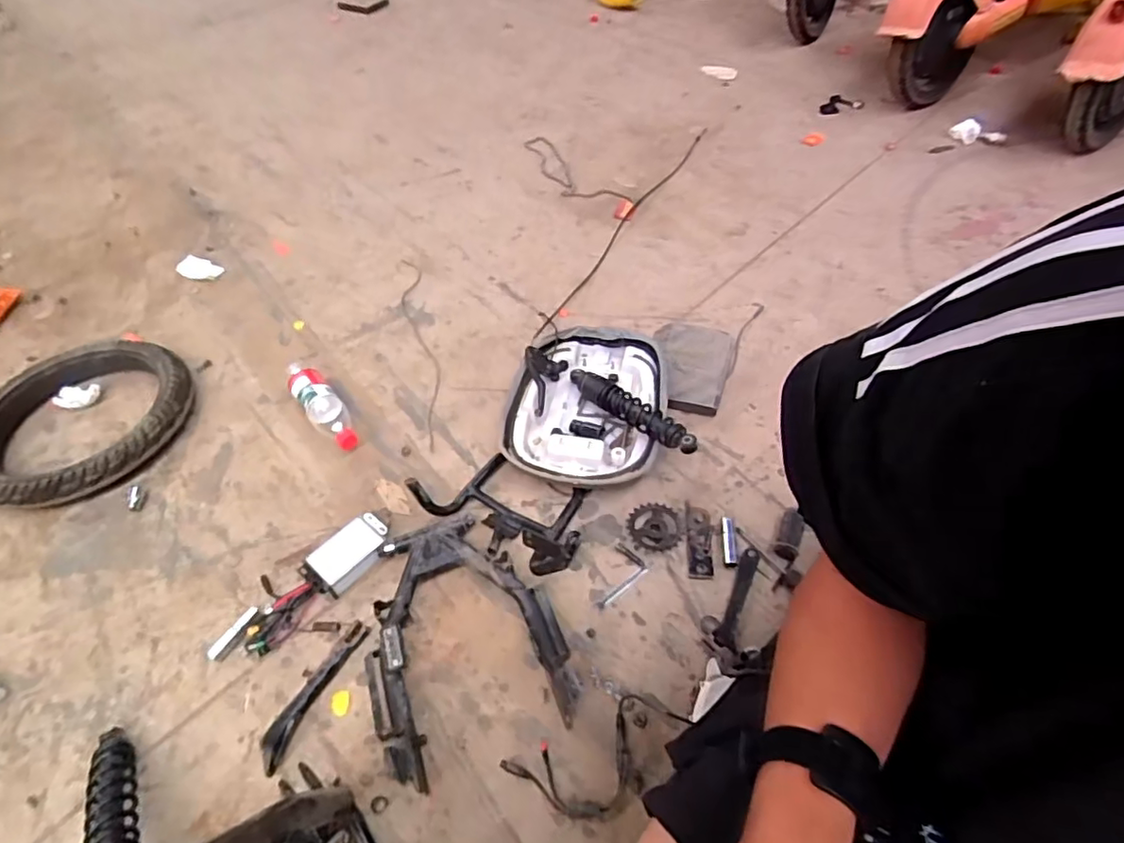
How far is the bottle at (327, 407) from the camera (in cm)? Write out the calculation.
Opposite edges: (290, 365), (355, 449)
True size ≈ 19.2 cm
Apparent size = sqrt((355 - 290)^2 + (449 - 365)^2) = 106 px
Focal length ≈ 580 px
Depth = focal length * true size / apparent size = 580 * 19.2 / 106 = 105.1 cm
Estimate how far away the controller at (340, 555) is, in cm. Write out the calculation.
Opposite edges: (313, 584), (383, 521)
True size ≈ 14.1 cm
Apparent size = sqrt((383 - 313)^2 + (584 - 521)^2) = 94 px
Depth = focal length * true size / apparent size = 580 * 14.1 / 94 = 87.0 cm
